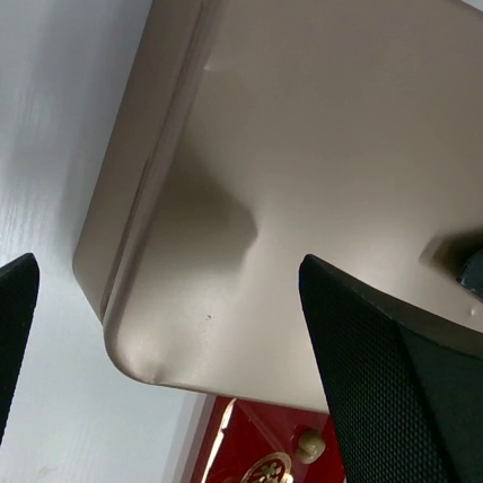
Q: Would moving the gripper 0.02 m in its pointing direction leave it still before the lid? (Y/N)
A: Y
Q: Whether the cream candy is to the gripper's right. (Y/N)
A: Y
Q: how much further forward from fingertips to the cream candy
Measure in metres.
A: Around 0.006 m
Q: Is the lid leftward or rightward of the gripper?
A: Right
